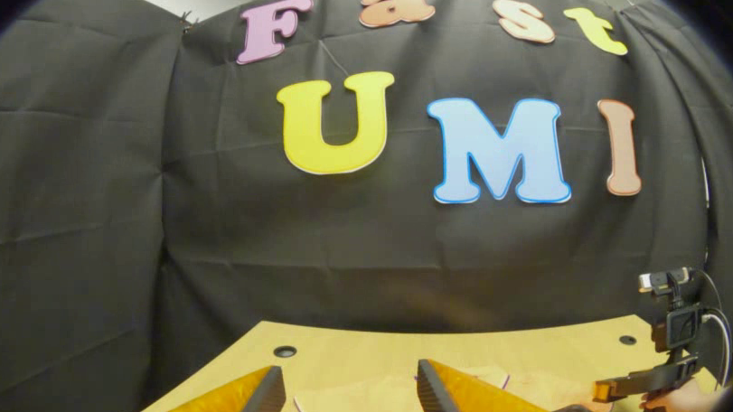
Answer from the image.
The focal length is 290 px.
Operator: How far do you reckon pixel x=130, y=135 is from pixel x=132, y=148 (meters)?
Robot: 0.065 meters
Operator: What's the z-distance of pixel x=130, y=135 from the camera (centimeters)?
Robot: 80.6 centimeters
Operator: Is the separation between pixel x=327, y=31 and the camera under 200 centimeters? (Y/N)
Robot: Y
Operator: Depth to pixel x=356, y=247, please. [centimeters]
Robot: 78.0 centimeters
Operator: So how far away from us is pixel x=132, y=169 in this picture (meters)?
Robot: 0.816 meters
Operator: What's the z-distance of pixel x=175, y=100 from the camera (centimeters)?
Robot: 99.2 centimeters
